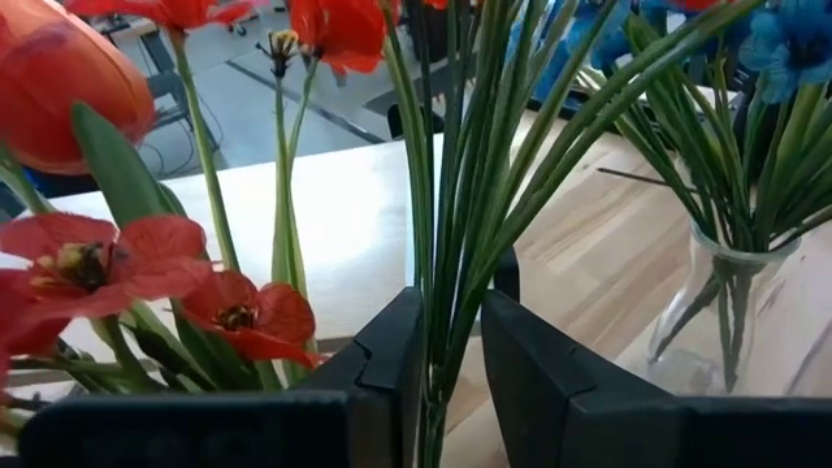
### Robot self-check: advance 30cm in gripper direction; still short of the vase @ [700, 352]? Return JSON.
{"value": false}

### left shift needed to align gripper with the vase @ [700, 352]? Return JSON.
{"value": false}

